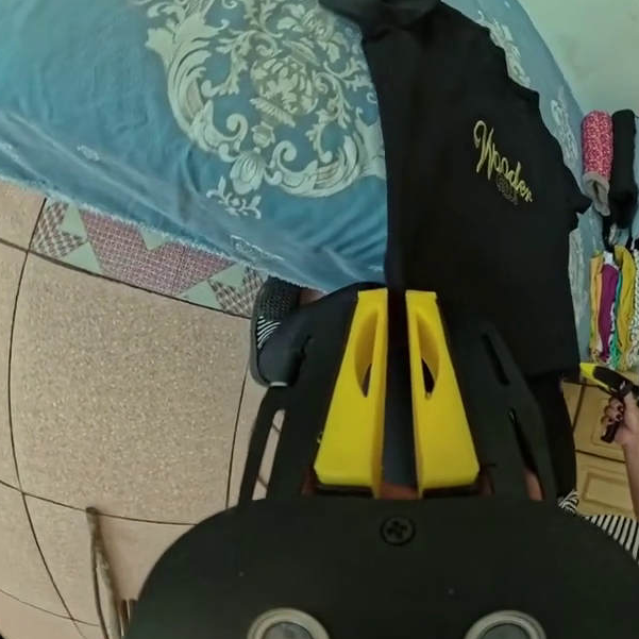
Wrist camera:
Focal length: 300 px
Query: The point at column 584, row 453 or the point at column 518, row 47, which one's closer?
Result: the point at column 518, row 47
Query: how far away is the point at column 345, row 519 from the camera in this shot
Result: 5.1 cm
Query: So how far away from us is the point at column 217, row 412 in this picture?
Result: 77.0 cm
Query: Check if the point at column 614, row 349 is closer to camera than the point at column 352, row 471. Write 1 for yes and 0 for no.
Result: 0
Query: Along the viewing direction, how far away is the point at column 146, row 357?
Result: 67.8 cm
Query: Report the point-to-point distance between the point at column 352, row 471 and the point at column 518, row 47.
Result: 93.4 cm
